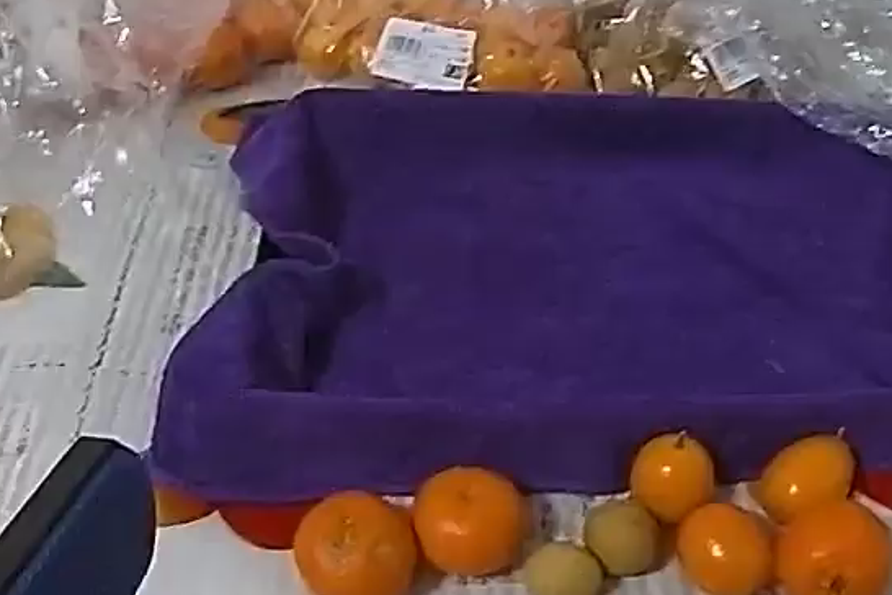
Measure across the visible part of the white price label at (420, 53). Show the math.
True size ≈ 5.8 cm
Edges: (375, 45), (472, 64)
Size in the image = sqrt((472 - 375)^2 + (64 - 45)^2) = 99 px
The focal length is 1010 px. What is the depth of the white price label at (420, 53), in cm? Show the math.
Distance = focal length * true size / size in the image = 1010 * 5.8 / 99 = 59.2 cm
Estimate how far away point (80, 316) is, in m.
0.407
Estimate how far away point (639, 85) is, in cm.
55.9
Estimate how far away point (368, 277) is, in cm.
44.2
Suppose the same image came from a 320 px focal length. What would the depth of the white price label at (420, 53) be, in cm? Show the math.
Distance = focal length * true size / size in the image = 320 * 5.8 / 99 = 18.7 cm
